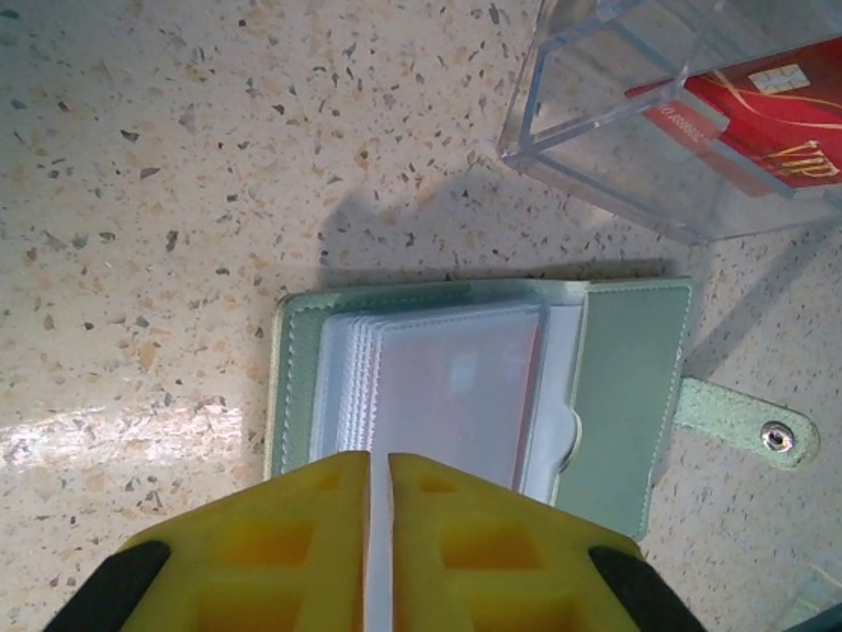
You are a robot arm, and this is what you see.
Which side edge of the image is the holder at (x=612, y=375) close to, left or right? right
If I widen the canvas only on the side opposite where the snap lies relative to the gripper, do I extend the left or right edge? left
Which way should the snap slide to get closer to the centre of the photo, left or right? left
